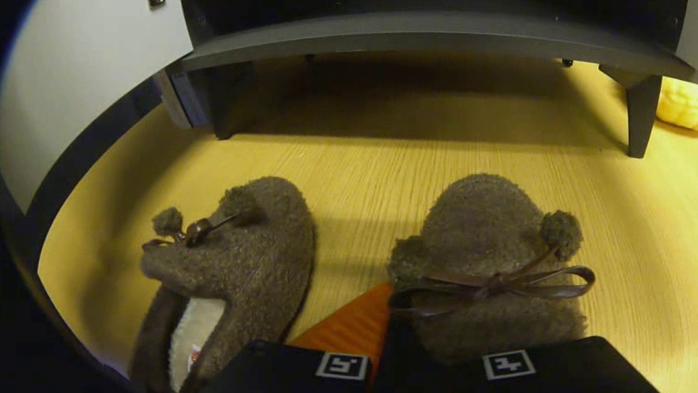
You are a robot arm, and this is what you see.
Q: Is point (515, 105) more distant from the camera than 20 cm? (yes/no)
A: yes
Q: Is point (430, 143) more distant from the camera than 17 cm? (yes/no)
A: yes
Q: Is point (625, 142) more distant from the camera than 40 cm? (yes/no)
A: no
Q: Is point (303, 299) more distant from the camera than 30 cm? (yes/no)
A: no
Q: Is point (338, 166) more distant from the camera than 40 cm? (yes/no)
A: no
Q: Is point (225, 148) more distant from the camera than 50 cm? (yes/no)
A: no
